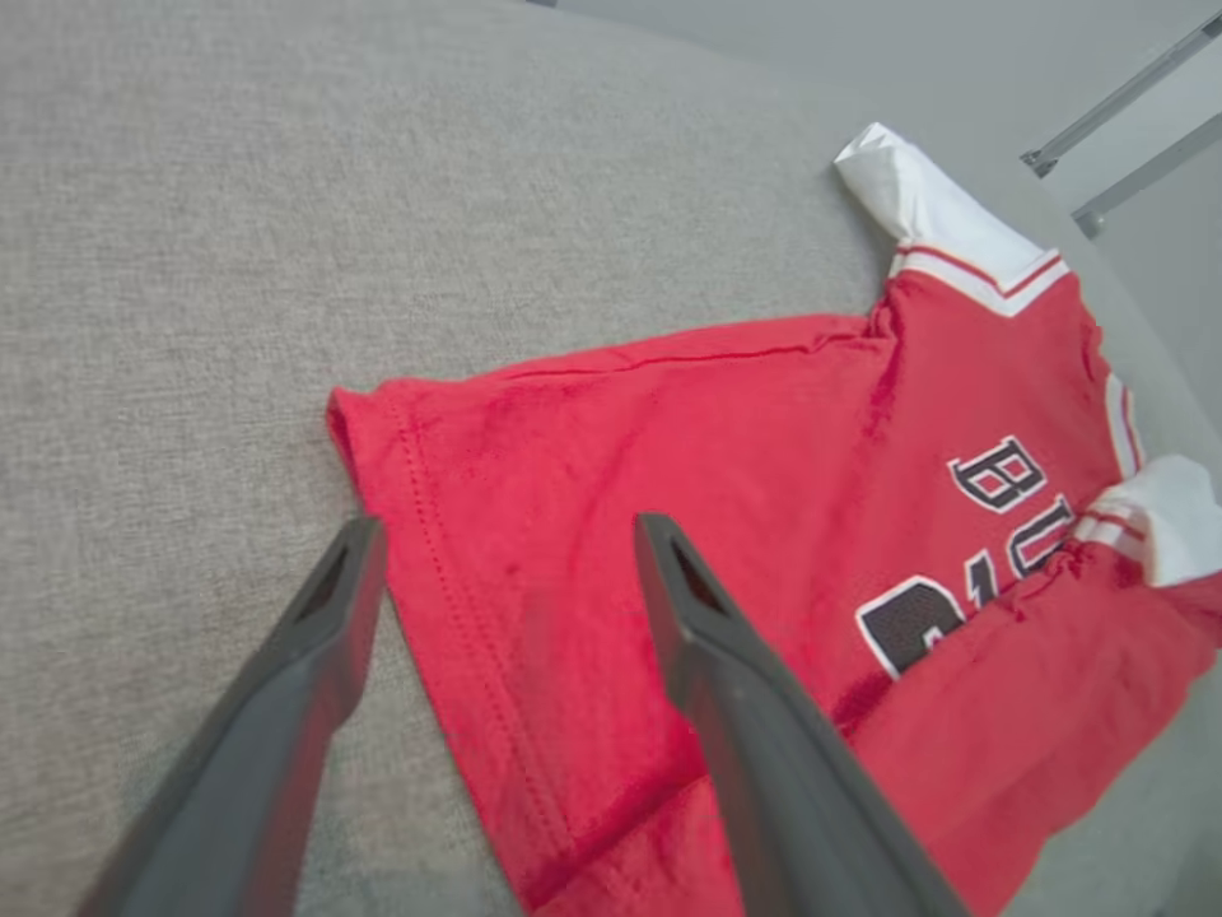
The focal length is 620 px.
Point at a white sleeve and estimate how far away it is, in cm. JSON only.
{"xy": [964, 246], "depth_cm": 29.6}
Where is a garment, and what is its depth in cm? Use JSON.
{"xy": [878, 454], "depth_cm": 22.7}
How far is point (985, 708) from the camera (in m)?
0.192
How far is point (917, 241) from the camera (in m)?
0.287
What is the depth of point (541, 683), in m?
0.151
